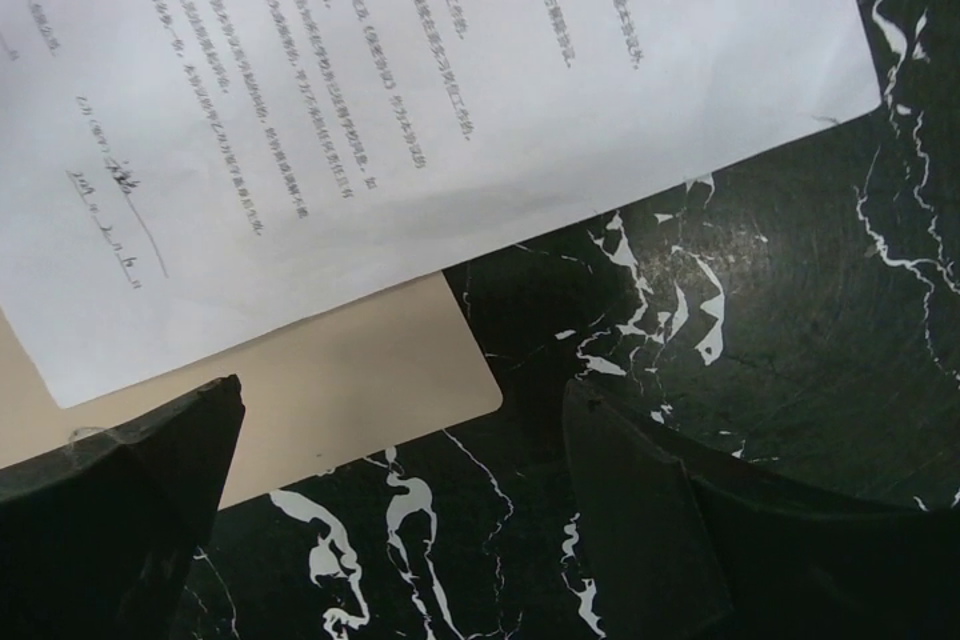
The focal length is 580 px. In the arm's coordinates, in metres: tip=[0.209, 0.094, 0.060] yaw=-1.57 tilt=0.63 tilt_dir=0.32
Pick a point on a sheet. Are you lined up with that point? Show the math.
Sheet: at (208, 163)
Going straight down, the gripper lands at: (434, 340)
Gap right in the picture ≈ -0.075 m
Gap up in the picture ≈ 0.058 m
Picture right, in the arm's axes = (cos(yaw), sin(yaw)) = (cos(-1.57), sin(-1.57)) = (0.001, -1.000)
Picture up, in the arm's axes = (-sin(yaw), cos(yaw)) = (1.000, 0.001)
Move = gap right × picture right + gap up × picture up = -0.075 × (0.001, -1.000) + 0.058 × (1.000, 0.001) = (0.058, 0.075) m
New position = tip + move = (0.209, 0.094) + (0.058, 0.075) = (0.267, 0.169) m
Distance to move = √(0.058² + 0.075²) = 0.095 m
Lined up (within 0.02 m)? 0.095 ≥ 0.02, so no
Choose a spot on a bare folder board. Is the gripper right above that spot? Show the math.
Bare folder board: at (366, 376)
Going straight down, the gripper lands at: (434, 340)
Gap right in the picture ≈ -0.024 m
Gap up in the picture ≈ -0.015 m
Picture right, in the arm's axes = (cos(yaw), sin(yaw)) = (cos(-1.57), sin(-1.57)) = (0.001, -1.000)
Picture up, in the arm's axes = (-sin(yaw), cos(yaw)) = (1.000, 0.001)
Move = gap right × picture right + gap up × picture up = -0.024 × (0.001, -1.000) + (-0.015) × (1.000, 0.001) = (-0.015, 0.024) m
New position = tip + move = (0.209, 0.094) + (-0.015, 0.024) = (0.194, 0.118) m
Distance to move = √((-0.015)² + 0.024²) = 0.028 m
Lined up (within 0.02 m)? 0.028 ≥ 0.02, so no
